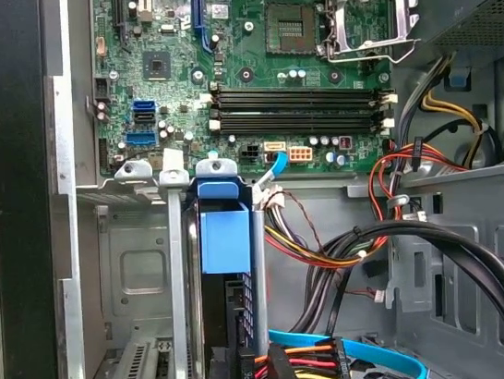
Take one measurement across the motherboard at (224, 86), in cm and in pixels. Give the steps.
Physical size ~ 24.5 cm
Edge pixels: (94, 88), (389, 85)
Size in pixels = sqrt((389 - 94)**2 + (88 - 85)**2) = 295 px
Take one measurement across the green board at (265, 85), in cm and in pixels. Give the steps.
Physical size ~ 23.4 cm
Edge pixels: (110, 87), (390, 85)
Size in pixels = sqrt((390 - 110)**2 + (87 - 85)**2) = 280 px
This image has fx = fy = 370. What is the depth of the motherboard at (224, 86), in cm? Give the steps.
Distance = focal length * physical size / size in pixels = 370 * 24.5 / 295 = 30.7 cm
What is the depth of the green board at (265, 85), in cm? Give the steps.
Distance = focal length * physical size / size in pixels = 370 * 23.4 / 280 = 30.9 cm
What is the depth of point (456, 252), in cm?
22.5
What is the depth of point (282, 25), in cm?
30.2
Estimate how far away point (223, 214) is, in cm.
15.6
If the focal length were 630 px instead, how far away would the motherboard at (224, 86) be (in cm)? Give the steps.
Distance = focal length * physical size / size in pixels = 630 * 24.5 / 295 = 52.3 cm
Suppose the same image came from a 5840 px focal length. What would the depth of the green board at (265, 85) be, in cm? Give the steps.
Distance = focal length * physical size / size in pixels = 5840 * 23.4 / 280 = 488.1 cm
